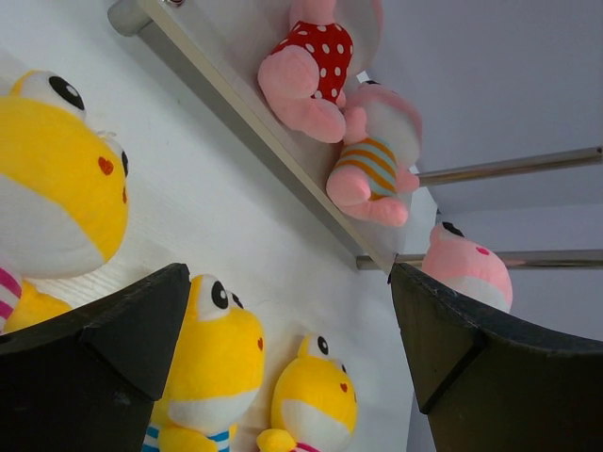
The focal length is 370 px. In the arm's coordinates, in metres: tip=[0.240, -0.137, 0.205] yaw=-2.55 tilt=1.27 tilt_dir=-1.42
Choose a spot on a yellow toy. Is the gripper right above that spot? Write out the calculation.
Yellow toy: at (315, 407)
Where the gripper would land: (74, 278)
Error right in the image ≈ 0.215 m
Error up in the image ≈ -0.131 m
Image right, in the arm's axes = (cos(yaw), sin(yaw)) = (cos(-2.55), sin(-2.55)) = (-0.830, -0.558)
Image up, in the arm's axes = (-sin(yaw), cos(yaw)) = (0.558, -0.830)
Move = error right × image right + error up × image up = 0.215 × (-0.830, -0.558) + (-0.131) × (0.558, -0.830) = (-0.252, -0.011) m
New position = tip + move = (0.240, -0.137) + (-0.252, -0.011) = (-0.012, -0.148) m
Length of the move = √((-0.252)² + (-0.011)²) = 0.252 m
Lined up (within 0.02 m)? 0.252 ≥ 0.02, so no
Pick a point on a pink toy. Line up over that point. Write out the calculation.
Pink toy: at (455, 261)
Where the gripper would land: (74, 278)
Error right in the image ≈ 0.307 m
Error up in the image ≈ 0.020 m
Image right, in the arm's axes = (cos(yaw), sin(yaw)) = (cos(-2.55), sin(-2.55)) = (-0.830, -0.558)
Image up, in the arm's axes = (-sin(yaw), cos(yaw)) = (0.558, -0.830)
Move = error right × image right + error up × image up = 0.307 × (-0.830, -0.558) + 0.020 × (0.558, -0.830) = (-0.244, -0.188) m
New position = tip + move = (0.240, -0.137) + (-0.244, -0.188) = (-0.004, -0.325) m
Length of the move = √((-0.244)² + (-0.188)²) = 0.308 m
Lined up before moving (within 0.02 m)? 0.308 ≥ 0.02, so no
